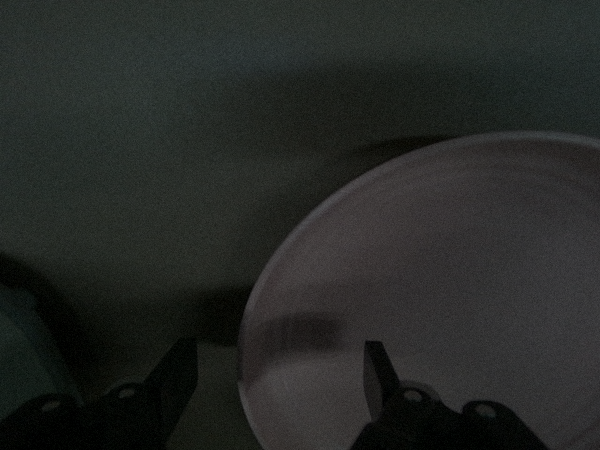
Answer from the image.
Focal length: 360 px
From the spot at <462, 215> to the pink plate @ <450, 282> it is 31 mm.
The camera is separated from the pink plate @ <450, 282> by 159 mm.
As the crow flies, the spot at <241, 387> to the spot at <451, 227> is 111 mm.
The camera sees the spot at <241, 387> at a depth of 154 mm.
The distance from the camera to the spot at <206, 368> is 179 mm.
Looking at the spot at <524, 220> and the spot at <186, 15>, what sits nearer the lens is the spot at <186, 15>.
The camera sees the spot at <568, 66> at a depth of 130 mm.
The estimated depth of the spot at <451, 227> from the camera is 151 mm.
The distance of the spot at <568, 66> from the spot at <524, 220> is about 58 mm.
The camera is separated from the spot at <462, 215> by 149 mm.
